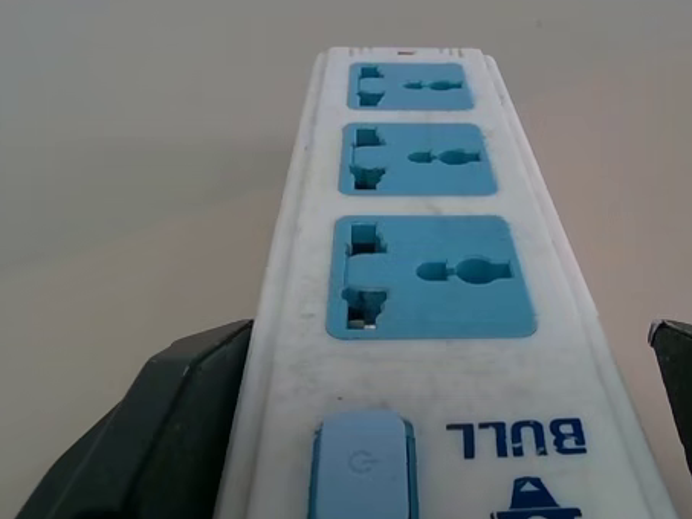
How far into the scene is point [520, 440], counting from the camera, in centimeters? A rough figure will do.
7 centimeters
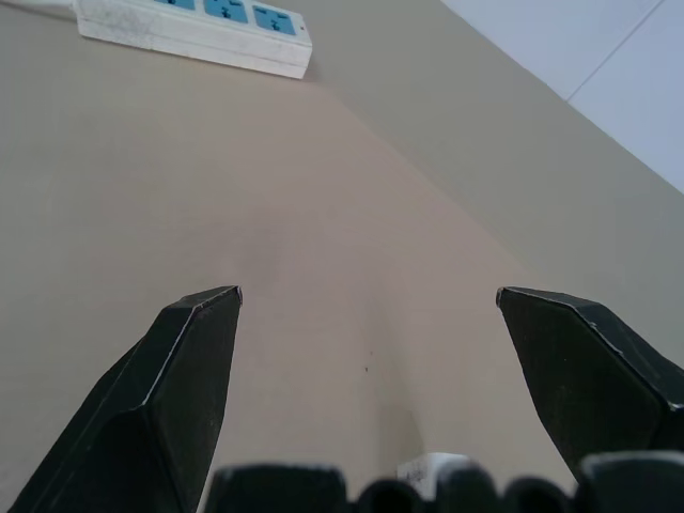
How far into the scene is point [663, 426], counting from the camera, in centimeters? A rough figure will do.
6 centimeters
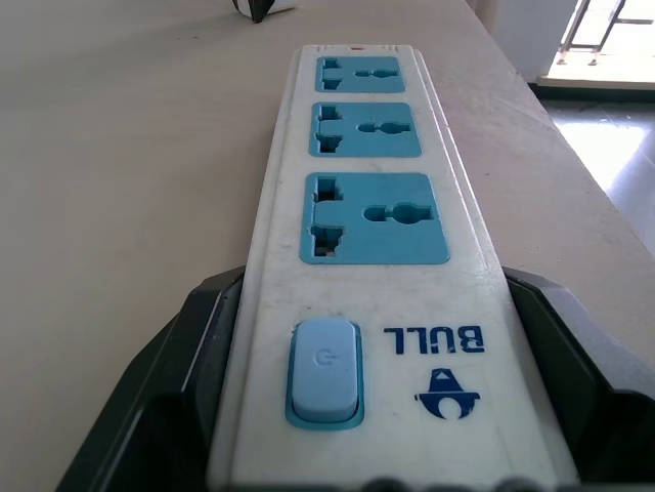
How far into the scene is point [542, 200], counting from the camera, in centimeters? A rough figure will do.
17 centimeters
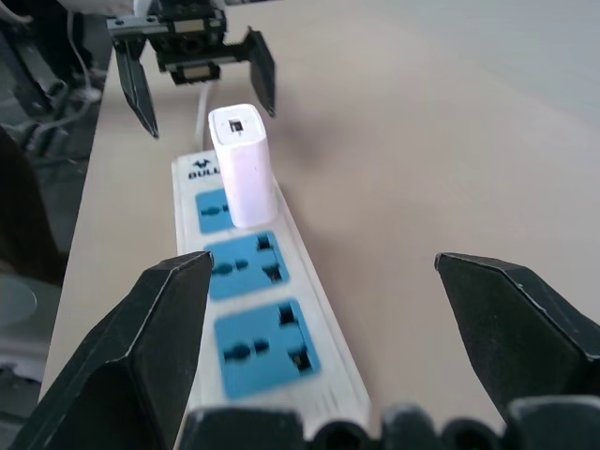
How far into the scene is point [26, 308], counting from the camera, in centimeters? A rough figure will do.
36 centimeters
